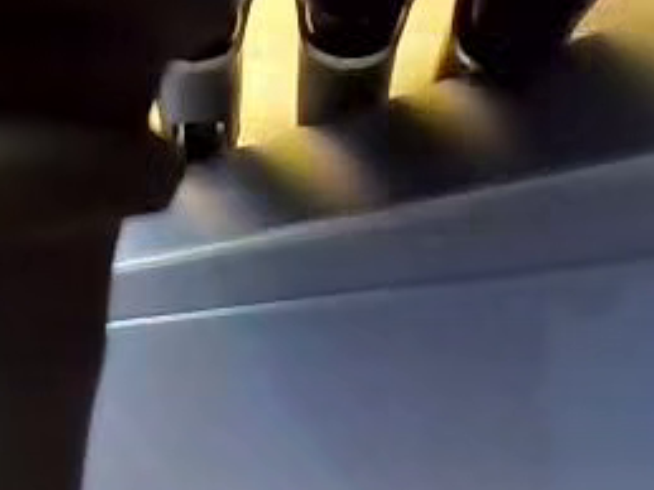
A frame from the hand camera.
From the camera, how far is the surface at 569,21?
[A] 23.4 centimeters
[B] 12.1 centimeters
B
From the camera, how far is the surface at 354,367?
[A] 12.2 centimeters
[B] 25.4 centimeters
A
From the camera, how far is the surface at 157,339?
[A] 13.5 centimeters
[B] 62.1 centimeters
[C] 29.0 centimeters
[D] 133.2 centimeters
A
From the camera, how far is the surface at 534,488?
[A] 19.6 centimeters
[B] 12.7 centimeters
B
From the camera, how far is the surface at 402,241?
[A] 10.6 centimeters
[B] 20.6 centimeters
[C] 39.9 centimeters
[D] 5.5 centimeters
A
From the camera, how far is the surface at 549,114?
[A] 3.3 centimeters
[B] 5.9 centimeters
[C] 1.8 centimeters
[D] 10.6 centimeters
D
